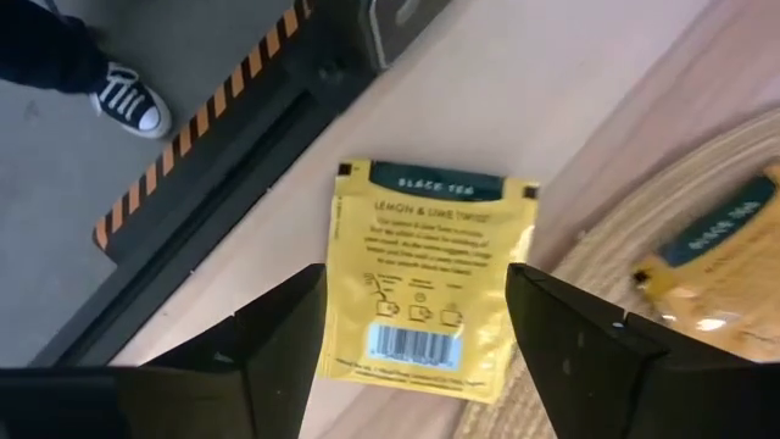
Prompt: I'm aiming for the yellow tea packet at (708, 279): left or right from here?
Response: right

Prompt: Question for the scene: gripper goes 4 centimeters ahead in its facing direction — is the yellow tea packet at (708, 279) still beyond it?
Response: no

